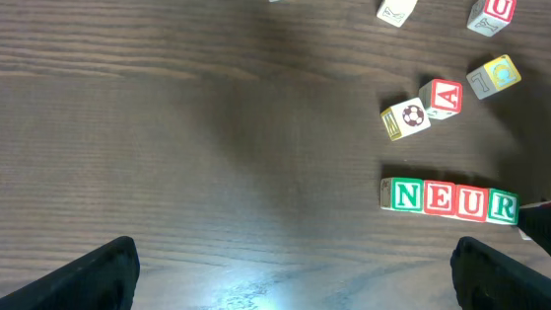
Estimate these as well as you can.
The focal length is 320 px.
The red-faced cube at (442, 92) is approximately 3.7 centimetres in width.
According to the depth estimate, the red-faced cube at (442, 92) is 30.6 centimetres from the camera.
